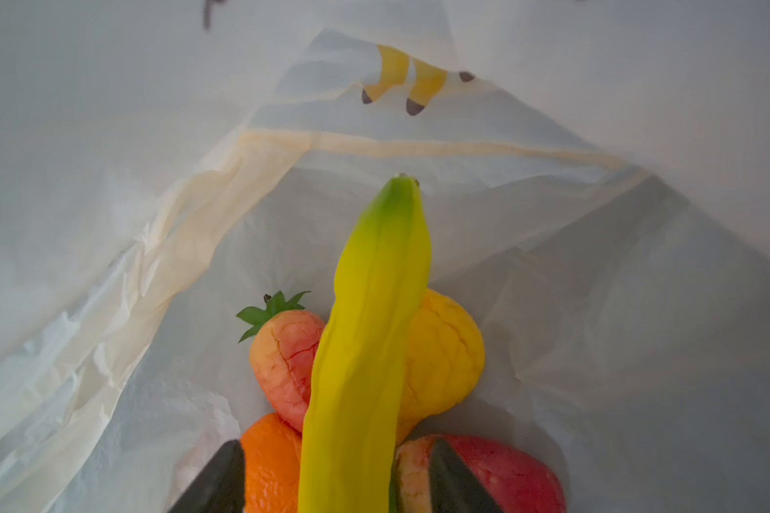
If you slide a card upward over the picture from the bottom, which of the red strawberry @ x=514, y=483 or the pale strawberry @ x=286, y=361 disappears later?
The pale strawberry.
In a copy of this image mirrored top-to-bottom, is the red strawberry @ x=514, y=483 to the left or right of the pale strawberry @ x=286, y=361?
Right.
In image pixel coordinates, with x growing rightward, does the pale strawberry @ x=286, y=361 have a smaller x value than the red strawberry @ x=514, y=483?
Yes.
Which of the pale strawberry @ x=286, y=361 or the red strawberry @ x=514, y=483 sits with a smaller gap to the image's upper border?
The pale strawberry.
